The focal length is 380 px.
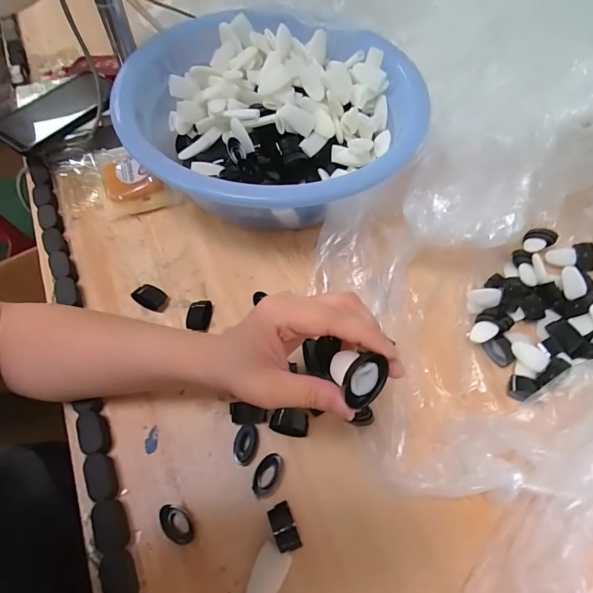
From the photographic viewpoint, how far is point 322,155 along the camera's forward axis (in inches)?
19.27

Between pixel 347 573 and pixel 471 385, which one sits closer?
pixel 347 573

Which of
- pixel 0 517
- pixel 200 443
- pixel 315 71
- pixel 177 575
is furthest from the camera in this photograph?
pixel 315 71

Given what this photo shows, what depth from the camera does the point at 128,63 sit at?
0.471 meters

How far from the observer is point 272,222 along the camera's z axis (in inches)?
16.74

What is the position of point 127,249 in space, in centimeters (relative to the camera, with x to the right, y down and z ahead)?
(-20.1, -5.6, 45.7)

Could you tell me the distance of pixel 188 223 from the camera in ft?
1.537

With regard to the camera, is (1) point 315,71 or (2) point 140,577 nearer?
(2) point 140,577

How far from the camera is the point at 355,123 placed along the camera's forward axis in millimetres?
473

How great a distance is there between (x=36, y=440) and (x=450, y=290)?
0.516m

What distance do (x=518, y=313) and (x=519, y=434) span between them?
5.33 inches

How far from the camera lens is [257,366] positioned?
0.235 metres

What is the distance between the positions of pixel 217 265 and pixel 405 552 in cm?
32.9

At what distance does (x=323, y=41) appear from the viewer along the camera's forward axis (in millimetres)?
508

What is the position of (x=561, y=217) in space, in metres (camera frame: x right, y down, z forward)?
(0.324, -0.096, 0.457)

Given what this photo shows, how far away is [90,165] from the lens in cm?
51.3

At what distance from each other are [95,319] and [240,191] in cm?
16.5

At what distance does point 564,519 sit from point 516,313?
0.190 m

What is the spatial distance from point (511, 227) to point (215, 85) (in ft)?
1.288

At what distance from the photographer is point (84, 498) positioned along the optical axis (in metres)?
0.320

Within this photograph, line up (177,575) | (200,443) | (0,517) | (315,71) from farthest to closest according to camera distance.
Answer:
(315,71) > (0,517) > (200,443) > (177,575)

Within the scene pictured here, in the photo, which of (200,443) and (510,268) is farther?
(510,268)

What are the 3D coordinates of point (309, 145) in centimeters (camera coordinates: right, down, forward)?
(1.7, -19.3, 48.7)
